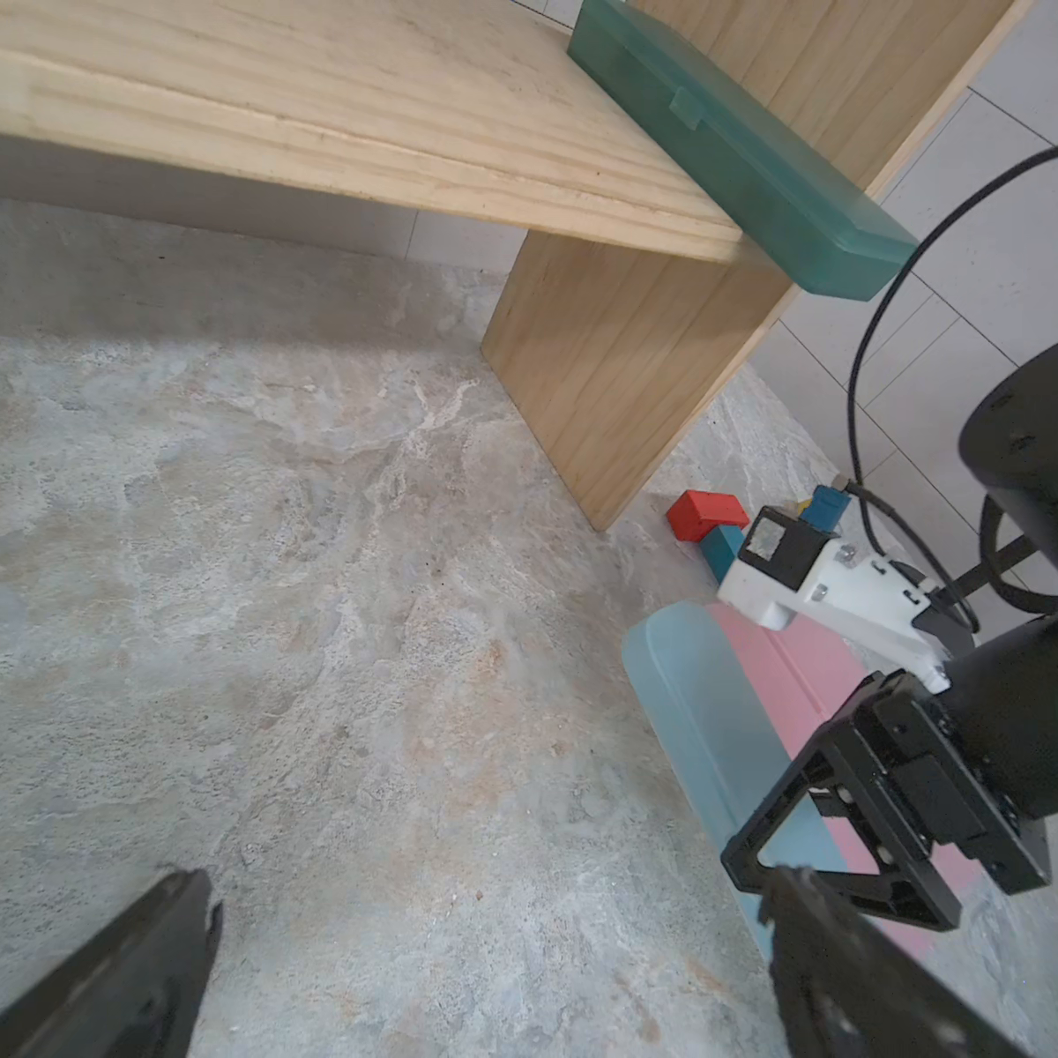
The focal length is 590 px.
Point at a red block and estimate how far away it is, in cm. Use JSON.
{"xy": [701, 512], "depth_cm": 47.4}
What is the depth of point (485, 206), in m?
0.188
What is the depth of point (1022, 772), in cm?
20.2
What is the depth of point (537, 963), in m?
0.263
